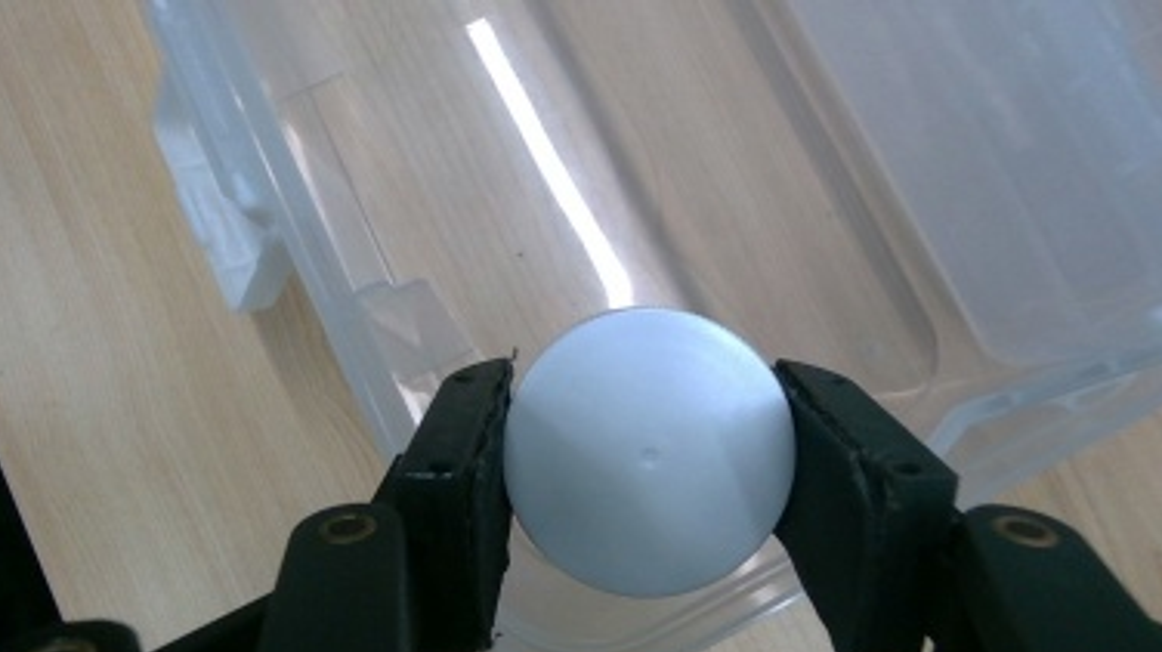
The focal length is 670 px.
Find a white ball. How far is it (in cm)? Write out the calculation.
Location: (650, 424)
Opposite edges: (648, 310), (648, 594)
Size in the image = 594 - 310 = 284 px
Actual size ≈ 3.8 cm
Depth = focal length * actual size / size in the image = 670 * 3.8 / 284 = 9.0 cm
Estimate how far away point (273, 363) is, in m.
0.25
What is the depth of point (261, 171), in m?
0.15
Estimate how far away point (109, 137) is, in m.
0.26
